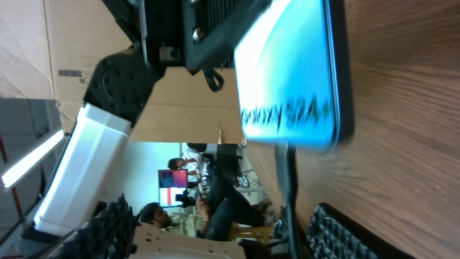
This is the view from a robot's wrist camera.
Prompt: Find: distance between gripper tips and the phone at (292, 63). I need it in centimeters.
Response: 6.5 cm

